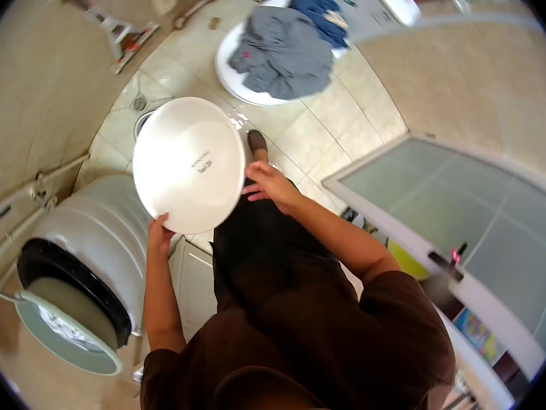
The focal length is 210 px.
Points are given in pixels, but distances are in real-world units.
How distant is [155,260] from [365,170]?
1.140 meters

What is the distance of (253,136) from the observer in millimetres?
1117

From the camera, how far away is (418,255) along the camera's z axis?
0.624m

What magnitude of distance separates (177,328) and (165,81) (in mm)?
1103

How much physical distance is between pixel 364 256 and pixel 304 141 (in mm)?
994

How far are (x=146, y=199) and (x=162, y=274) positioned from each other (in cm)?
22.6

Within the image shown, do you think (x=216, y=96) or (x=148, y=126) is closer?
(x=148, y=126)

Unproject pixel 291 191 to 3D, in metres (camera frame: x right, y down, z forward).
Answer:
(0.035, -0.027, 0.402)

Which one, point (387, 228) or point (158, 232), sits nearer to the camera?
point (158, 232)

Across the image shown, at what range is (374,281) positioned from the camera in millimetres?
270

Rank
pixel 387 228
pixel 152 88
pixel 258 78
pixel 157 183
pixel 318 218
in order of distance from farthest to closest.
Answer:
pixel 152 88 > pixel 387 228 > pixel 258 78 > pixel 157 183 > pixel 318 218

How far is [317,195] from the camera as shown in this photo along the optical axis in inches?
54.56

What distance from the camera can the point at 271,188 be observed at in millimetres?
408

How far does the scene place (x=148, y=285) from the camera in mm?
411

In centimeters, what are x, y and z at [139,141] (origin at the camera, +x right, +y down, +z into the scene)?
(-37.3, -17.4, 48.1)

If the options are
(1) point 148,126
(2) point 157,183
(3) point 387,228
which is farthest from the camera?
(3) point 387,228

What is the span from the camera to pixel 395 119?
1.287 m

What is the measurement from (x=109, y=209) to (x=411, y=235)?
4.162 ft

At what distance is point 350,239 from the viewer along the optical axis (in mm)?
357

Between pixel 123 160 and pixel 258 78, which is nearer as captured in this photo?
pixel 258 78

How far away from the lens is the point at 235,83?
63.9 cm

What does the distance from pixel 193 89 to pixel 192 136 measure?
54.5cm

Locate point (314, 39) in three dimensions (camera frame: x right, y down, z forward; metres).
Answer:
(0.135, -0.516, 0.498)
